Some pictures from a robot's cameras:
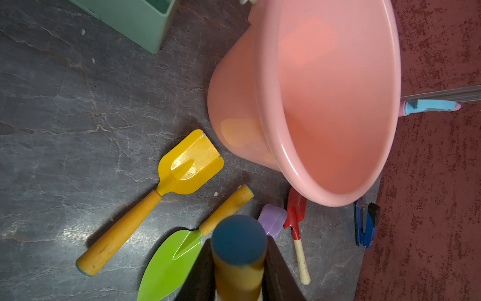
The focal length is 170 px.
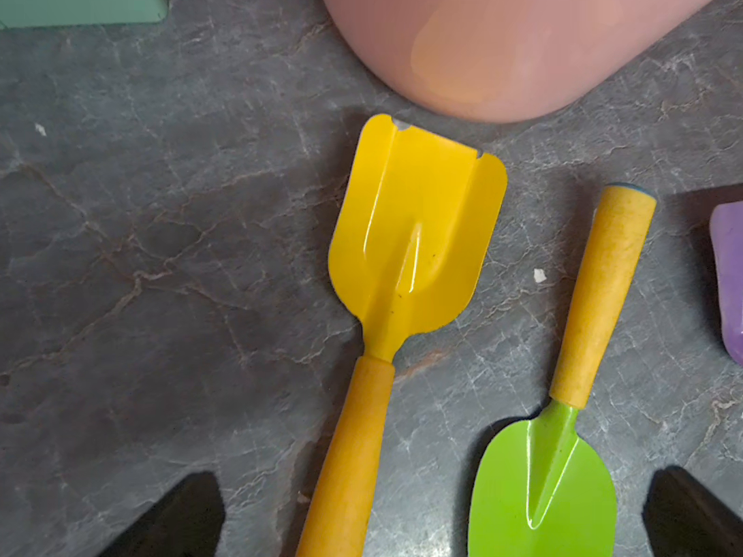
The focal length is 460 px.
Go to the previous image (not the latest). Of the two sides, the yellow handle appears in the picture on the left.
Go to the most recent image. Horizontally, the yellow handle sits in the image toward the right.
